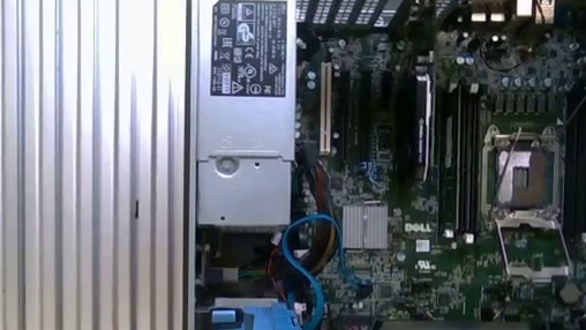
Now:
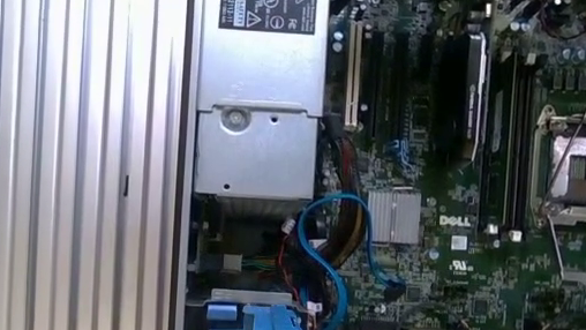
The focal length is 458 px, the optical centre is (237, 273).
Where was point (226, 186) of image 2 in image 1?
[222, 218]
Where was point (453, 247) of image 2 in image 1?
[418, 249]
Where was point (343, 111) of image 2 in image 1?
[318, 138]
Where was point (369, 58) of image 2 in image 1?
[339, 92]
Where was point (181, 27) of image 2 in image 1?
[177, 70]
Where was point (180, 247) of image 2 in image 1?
[189, 266]
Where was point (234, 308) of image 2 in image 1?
[233, 312]
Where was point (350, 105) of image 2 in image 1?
[323, 134]
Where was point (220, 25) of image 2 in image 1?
[212, 94]
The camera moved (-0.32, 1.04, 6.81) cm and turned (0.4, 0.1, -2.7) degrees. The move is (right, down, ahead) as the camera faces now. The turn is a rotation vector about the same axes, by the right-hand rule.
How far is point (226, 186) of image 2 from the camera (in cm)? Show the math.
In image 1: (222, 218)
Lens distortion: small
Corrected for the turn = (222, 218) rotated by (-0.4, -0.1, 2.7) degrees = (224, 221)
Parallax in y = 221 - 186 = 35 px
Pixels from centre = 221 - 273 = -52 px
Depth = (focal length * move down - pixels from centre * move ahead) / parallax = (458 * 1.04 - (-52) * 6.81) / 35 = (476.32 - (-354.12)) / 35 = 830.44 / 35 = 23.7 cm
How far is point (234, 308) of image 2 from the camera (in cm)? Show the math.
In image 1: (233, 312)
Lens distortion: small
Corrected for the turn = (233, 312) rotated by (-0.4, -0.1, 2.7) degrees = (230, 315)
Parallax in y = 315 - 308 = 7 px, too small to triangulate
Depth ~ 24.1 cm
